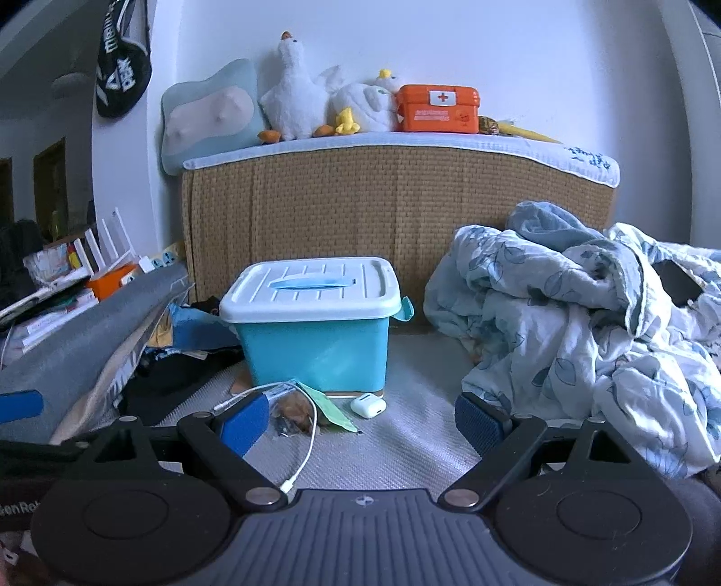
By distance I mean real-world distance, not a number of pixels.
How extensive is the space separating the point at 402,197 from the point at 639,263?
0.508m

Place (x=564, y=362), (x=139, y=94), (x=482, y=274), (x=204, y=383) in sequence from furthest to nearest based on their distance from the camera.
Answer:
(x=139, y=94), (x=204, y=383), (x=482, y=274), (x=564, y=362)

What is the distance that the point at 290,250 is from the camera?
75.3cm

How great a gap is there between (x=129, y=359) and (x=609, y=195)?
116.5 centimetres

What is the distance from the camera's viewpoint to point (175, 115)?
67.2 centimetres

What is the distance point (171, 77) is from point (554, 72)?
116.8 cm

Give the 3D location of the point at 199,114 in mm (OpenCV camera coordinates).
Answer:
(-418, -534, 676)

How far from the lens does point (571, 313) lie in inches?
15.28

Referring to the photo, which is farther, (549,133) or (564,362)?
(549,133)

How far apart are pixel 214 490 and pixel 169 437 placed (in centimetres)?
3.5

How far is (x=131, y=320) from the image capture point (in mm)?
540

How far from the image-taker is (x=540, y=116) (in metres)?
0.743

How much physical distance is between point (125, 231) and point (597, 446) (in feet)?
3.371

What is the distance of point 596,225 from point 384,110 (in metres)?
0.620

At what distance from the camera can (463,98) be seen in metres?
0.644

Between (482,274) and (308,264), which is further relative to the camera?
(308,264)

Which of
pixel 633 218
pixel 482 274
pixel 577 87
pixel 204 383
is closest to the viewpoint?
pixel 482 274

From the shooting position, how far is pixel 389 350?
0.647 m

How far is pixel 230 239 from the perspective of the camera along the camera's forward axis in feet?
2.454

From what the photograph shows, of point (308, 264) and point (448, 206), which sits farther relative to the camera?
point (448, 206)

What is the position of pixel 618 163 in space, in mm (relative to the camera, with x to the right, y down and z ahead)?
(838, -510, 762)

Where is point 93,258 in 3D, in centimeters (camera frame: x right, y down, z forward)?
(-81.2, -19.0, 76.4)

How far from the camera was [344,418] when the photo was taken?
453 millimetres
